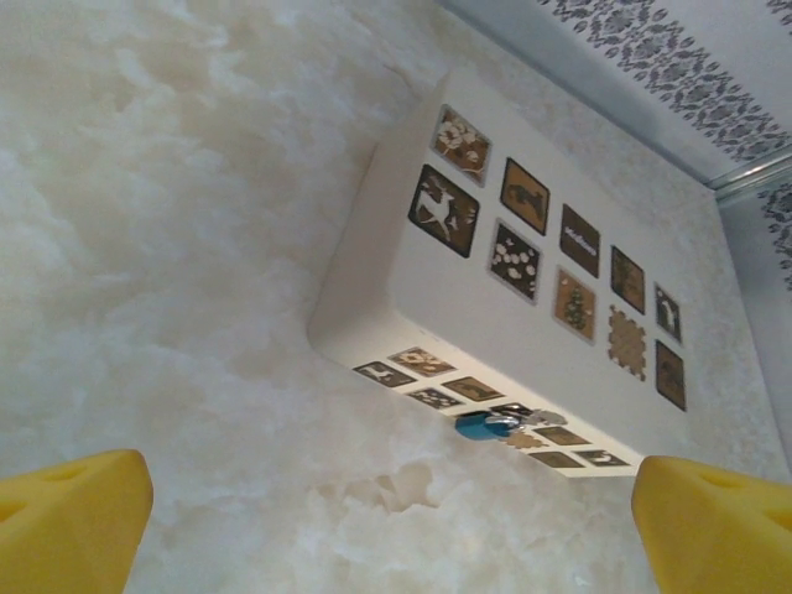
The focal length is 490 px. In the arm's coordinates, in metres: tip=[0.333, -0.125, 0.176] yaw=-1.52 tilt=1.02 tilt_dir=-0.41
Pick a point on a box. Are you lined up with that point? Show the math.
Box: pixel (371, 266)
Where the gripper would land if lowered vertically: (172, 495)
Offset right in the picture ≈ 0.055 m
Offset up in the picture ≈ 0.101 m
Picture right, in the arm's axes = (cos(yaw), sin(yaw)) = (cos(-1.52), sin(-1.52)) = (0.051, -0.999)
Picture up, in the arm's axes = (-sin(yaw), cos(yaw)) = (0.999, 0.051)
Move = offset right × picture right + offset up × picture up = 0.055 × (0.051, -0.999) + 0.101 × (0.999, 0.051) = (0.104, -0.050) m
Target = tip + move = (0.333, -0.125) + (0.104, -0.050) = (0.437, -0.175) m
Distance to move = √(0.104² + (-0.050)²) = 0.115 m
Lined up (within 0.02 m)? 0.115 ≥ 0.02, so no
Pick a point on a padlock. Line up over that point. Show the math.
Padlock: pixel (486, 425)
Where the gripper would land if lowered vertically: (172, 495)
Offset right in the picture ≈ 0.160 m
Offset up in the picture ≈ 0.042 m
Picture right, in the arm's axes = (cos(yaw), sin(yaw)) = (cos(-1.52), sin(-1.52)) = (0.051, -0.999)
Picture up, in the arm's axes = (-sin(yaw), cos(yaw)) = (0.999, 0.051)
Move = offset right × picture right + offset up × picture up = 0.160 × (0.051, -0.999) + 0.042 × (0.999, 0.051) = (0.050, -0.158) m
Target = tip + move = (0.333, -0.125) + (0.050, -0.158) = (0.383, -0.283) m
Distance to move = √(0.050² + (-0.158)²) = 0.166 m
Lined up already (within 0.02 m)? 0.166 ≥ 0.02, so no
